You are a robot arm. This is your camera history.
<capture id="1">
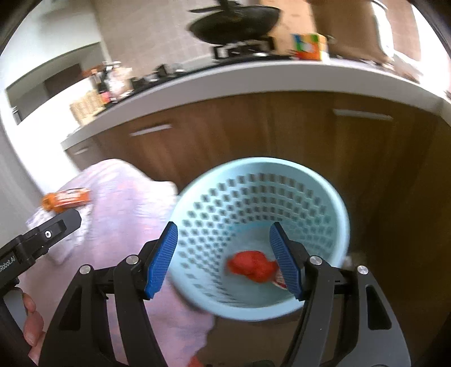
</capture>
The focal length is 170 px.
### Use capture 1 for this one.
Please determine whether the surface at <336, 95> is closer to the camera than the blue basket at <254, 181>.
yes

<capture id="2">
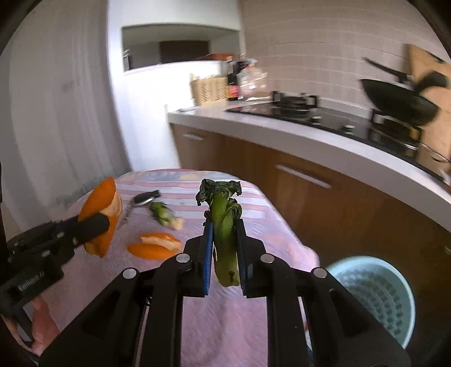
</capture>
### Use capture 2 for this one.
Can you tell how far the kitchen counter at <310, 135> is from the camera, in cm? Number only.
32.7

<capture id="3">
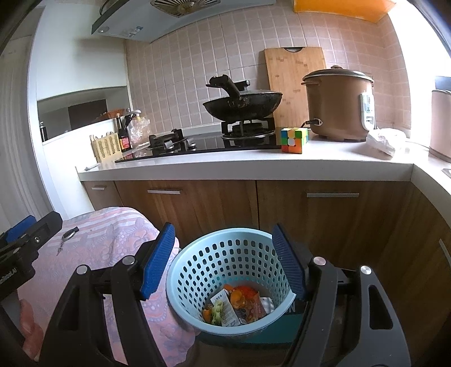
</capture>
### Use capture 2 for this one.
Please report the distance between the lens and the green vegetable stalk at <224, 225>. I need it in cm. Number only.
11.1

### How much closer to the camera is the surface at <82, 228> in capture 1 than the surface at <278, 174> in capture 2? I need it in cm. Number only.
23.0

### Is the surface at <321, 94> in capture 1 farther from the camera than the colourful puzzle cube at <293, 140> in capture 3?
no

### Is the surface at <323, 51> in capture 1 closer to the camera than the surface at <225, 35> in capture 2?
yes

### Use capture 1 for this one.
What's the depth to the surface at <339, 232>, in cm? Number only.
18.1

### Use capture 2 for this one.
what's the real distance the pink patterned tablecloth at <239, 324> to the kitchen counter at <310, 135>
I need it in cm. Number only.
35.8

